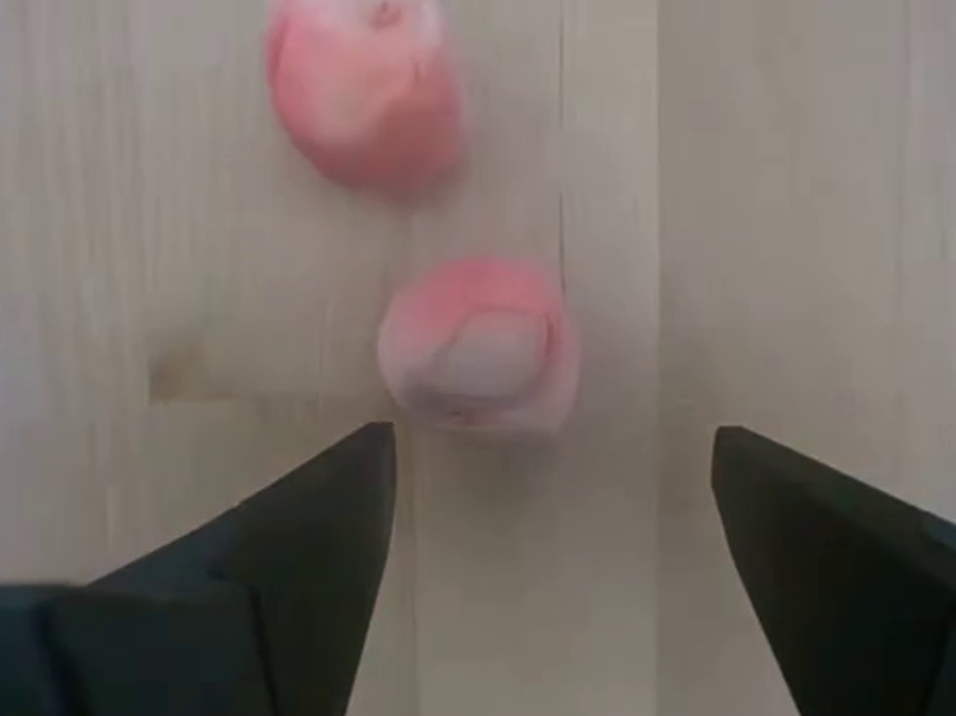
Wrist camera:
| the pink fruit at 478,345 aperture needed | 31 millimeters |
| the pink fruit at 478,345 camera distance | 94 millimeters |
